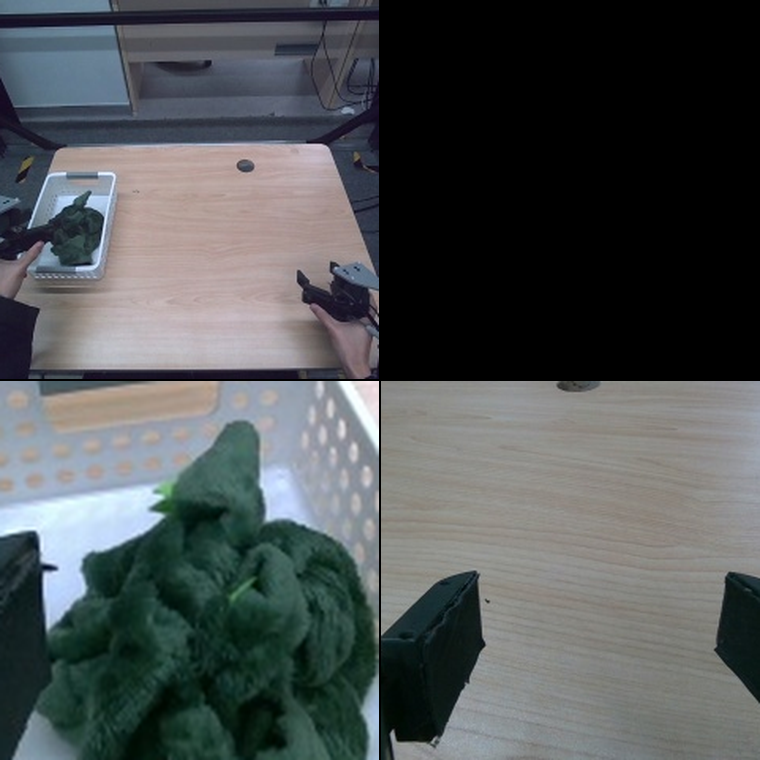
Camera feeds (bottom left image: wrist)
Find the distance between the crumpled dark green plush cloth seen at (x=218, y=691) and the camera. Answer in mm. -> In camera coordinates, the crumpled dark green plush cloth seen at (x=218, y=691) has a depth of 176 millimeters.
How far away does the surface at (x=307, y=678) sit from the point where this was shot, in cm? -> The camera is separated from the surface at (x=307, y=678) by 23 centimeters.
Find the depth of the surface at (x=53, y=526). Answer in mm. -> The depth of the surface at (x=53, y=526) is 308 millimeters.
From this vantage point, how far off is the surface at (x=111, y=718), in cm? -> The camera sees the surface at (x=111, y=718) at a depth of 16 centimeters.
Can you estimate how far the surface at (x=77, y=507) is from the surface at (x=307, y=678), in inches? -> The distance of the surface at (x=307, y=678) from the surface at (x=77, y=507) is about 6 inches.
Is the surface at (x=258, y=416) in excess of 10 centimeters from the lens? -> Yes
